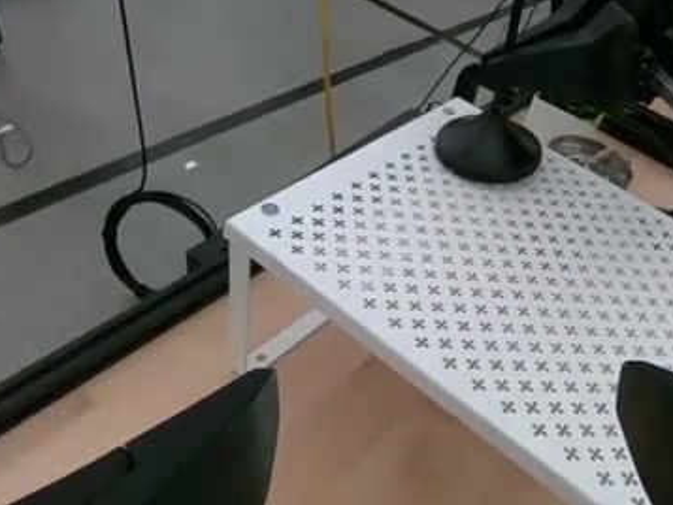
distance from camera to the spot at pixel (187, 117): 212 cm
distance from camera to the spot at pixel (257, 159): 200 cm
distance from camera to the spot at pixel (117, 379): 40 cm
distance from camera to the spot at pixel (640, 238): 36 cm
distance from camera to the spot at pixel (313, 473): 37 cm
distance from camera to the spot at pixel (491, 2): 327 cm
